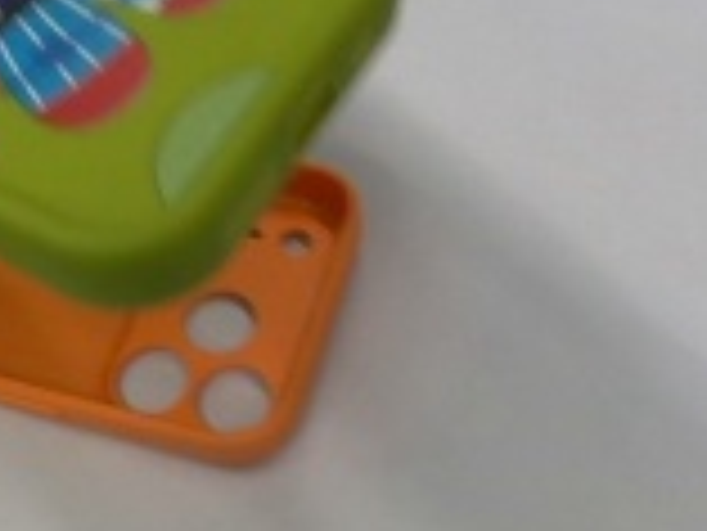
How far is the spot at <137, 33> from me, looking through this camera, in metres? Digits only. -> 0.133
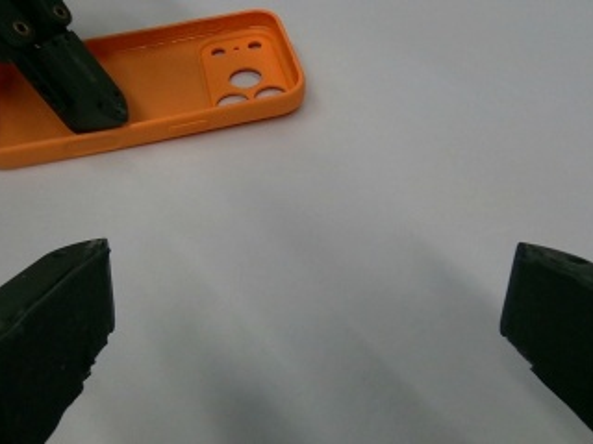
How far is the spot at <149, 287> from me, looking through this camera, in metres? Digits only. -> 0.140
